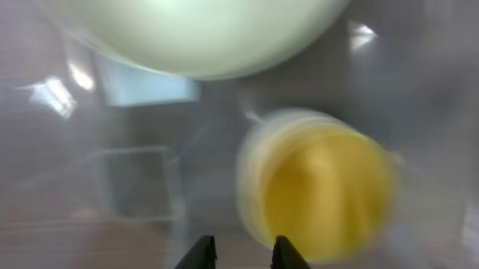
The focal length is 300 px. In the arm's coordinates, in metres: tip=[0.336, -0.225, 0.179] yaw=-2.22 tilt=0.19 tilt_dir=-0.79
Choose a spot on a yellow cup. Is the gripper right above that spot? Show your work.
Yellow cup: at (317, 175)
Going straight down, the gripper lands at: (239, 125)
Gap right in the image ≈ 0.039 m
Gap up in the image ≈ 0.002 m
Image right, in the arm's axes = (cos(yaw), sin(yaw)) = (cos(-2.22), sin(-2.22)) = (-0.605, -0.797)
Image up, in the arm's axes = (-sin(yaw), cos(yaw)) = (0.797, -0.605)
Move = gap right × image right + gap up × image up = 0.039 × (-0.605, -0.797) + 0.002 × (0.797, -0.605) = (-0.022, -0.032) m
New position = tip + move = (0.336, -0.225) + (-0.022, -0.032) = (0.314, -0.257) m
Length of the move = √((-0.022)² + (-0.032)²) = 0.039 m
Lined up (within 0.02 m)? 0.039 ≥ 0.02, so no
